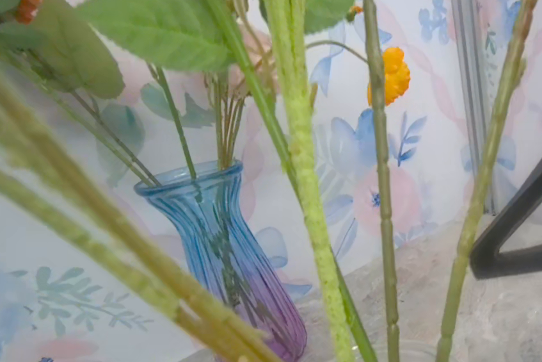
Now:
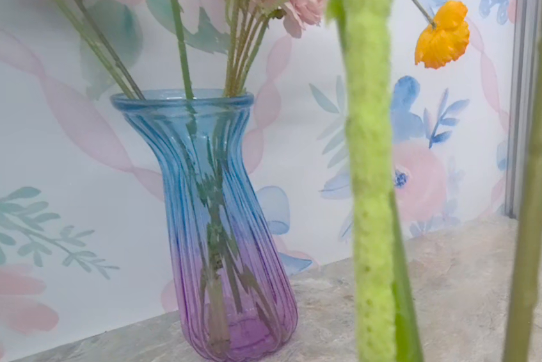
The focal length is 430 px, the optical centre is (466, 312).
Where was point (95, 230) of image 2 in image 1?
[130, 292]
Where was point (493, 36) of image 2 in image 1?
[438, 56]
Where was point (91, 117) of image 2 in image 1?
[114, 202]
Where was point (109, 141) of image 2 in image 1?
[130, 218]
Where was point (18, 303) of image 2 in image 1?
out of view
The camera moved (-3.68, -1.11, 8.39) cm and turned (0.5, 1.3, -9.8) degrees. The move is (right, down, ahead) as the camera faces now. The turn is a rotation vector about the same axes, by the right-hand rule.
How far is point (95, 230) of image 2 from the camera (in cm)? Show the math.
Same point in image 1: (130, 292)
Lens distortion: small
With the camera's turn undone = (130, 292) rotated by (-0.5, -1.3, 9.8) degrees = (123, 237)
Shift in x = 123 - 95 = 28 px
Pixels from centre = 123 - 466 = -343 px
Depth = (focal length * move right - pixels from centre * move ahead) / shift = (430 * (-3.68) - (-343) * 8.39) / 28 = (-1582.4 - (-2877.77)) / 28 = 1295.37 / 28 = 46.3 cm
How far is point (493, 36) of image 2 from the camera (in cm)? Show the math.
Same point in image 1: (438, 56)
Lens distortion: small, but non-square pixels can throw off triangulation
Depth ≈ 70.6 cm
